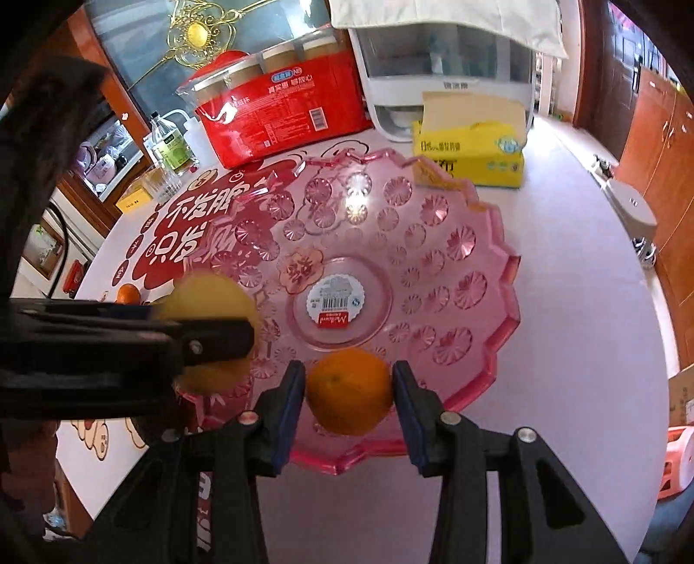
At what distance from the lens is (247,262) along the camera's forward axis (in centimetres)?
25.3

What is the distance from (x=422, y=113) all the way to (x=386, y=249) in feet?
0.721

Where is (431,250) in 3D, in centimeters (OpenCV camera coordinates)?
(7.0, -4.0, 21.2)

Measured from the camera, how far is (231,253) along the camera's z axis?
24.5 cm

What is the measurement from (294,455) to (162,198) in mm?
625

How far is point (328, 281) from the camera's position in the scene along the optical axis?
250 mm

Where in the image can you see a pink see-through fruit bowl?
(469, 243)

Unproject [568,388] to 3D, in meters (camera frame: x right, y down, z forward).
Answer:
(0.179, 0.073, 0.151)

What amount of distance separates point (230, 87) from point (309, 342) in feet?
1.416

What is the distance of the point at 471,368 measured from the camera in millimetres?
124

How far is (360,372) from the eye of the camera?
10.0 centimetres

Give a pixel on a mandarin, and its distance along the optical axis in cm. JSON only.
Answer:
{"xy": [349, 393], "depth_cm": 9.7}

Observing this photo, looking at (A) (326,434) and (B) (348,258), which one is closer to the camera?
(A) (326,434)

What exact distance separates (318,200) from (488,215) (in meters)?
0.170

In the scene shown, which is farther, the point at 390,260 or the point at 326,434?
the point at 390,260

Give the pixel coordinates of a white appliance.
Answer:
[447,78]

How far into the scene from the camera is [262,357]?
0.228 meters

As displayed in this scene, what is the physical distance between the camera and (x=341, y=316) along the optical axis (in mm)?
228

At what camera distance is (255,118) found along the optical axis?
35.3cm

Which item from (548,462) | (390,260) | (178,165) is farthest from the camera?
(178,165)
